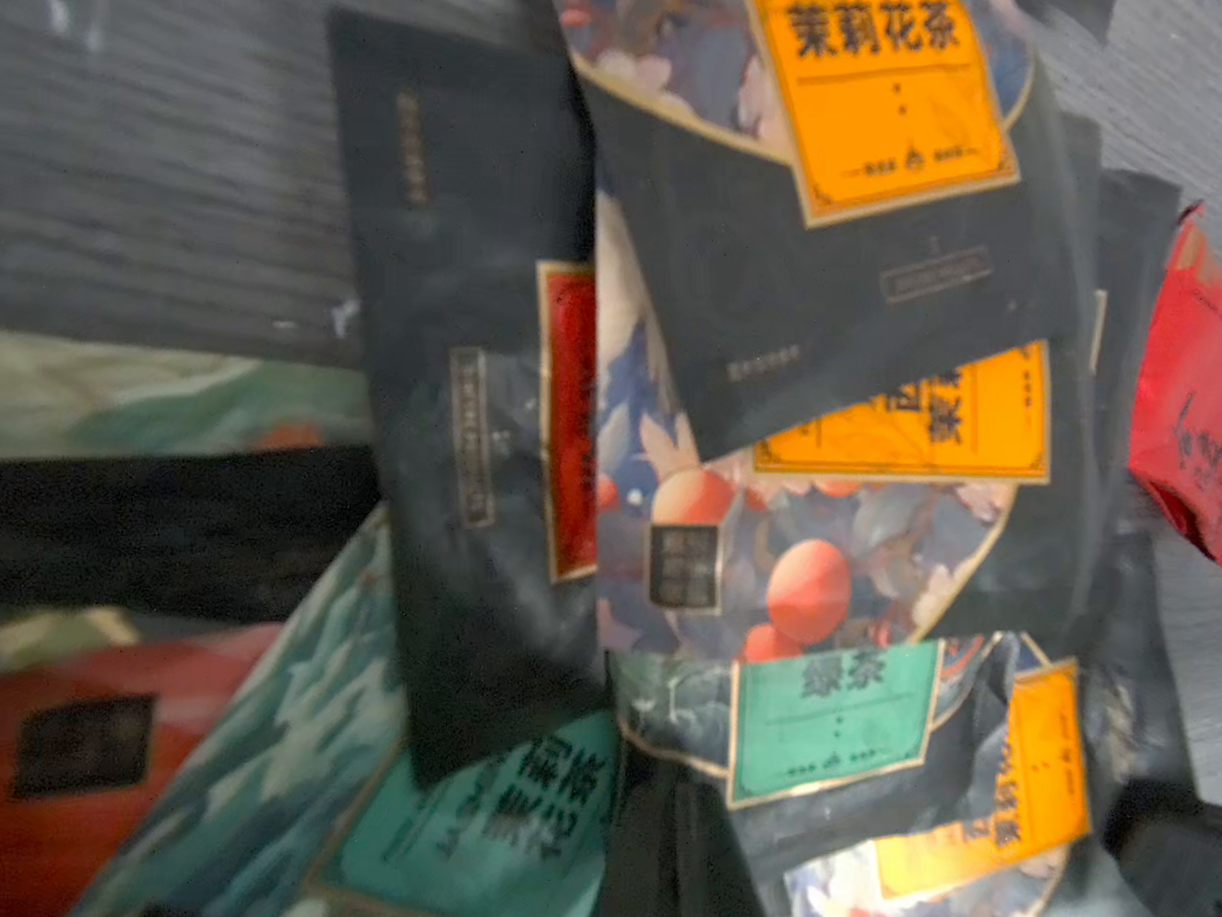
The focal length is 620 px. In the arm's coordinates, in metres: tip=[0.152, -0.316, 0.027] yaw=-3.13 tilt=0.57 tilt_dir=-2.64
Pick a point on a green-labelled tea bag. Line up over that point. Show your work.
Green-labelled tea bag: pixel (831, 717)
Where the gripper would land: (617, 773)
Error right in the picture ≈ 0.023 m
Error up in the picture ≈ 0.017 m
Picture right, in the arm's axes = (cos(yaw), sin(yaw)) = (cos(-3.13), sin(-3.13)) = (-1.000, -0.012)
Picture up, in the arm's axes = (-sin(yaw), cos(yaw)) = (0.012, -1.000)
Move = error right · picture right + error up · picture up = 0.023 · (-1.000, -0.012) + 0.017 · (0.012, -1.000) = (-0.023, -0.017) m
Goal = tip + move = (0.152, -0.316) + (-0.023, -0.017) = (0.129, -0.333) m
Distance to move = √((-0.023)² + (-0.017)²) = 0.029 m
Lined up before moving (within 0.02 m)? 0.029 ≥ 0.02, so no
